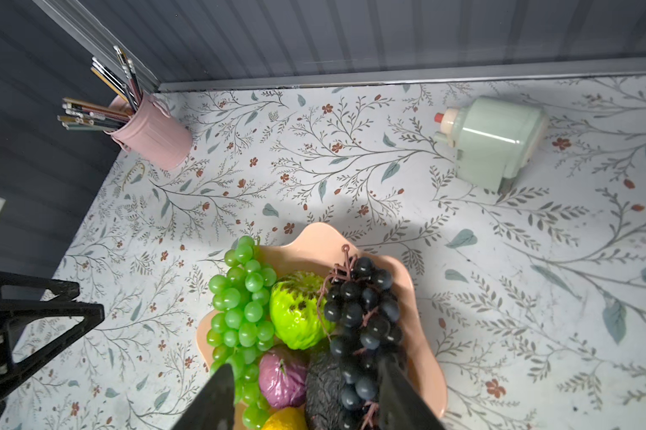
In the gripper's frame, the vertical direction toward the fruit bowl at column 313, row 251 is down.
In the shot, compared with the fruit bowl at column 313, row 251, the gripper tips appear lower.
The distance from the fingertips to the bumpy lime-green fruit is 19.0 centimetres.
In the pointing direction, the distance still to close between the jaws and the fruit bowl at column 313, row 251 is 22.0 centimetres.
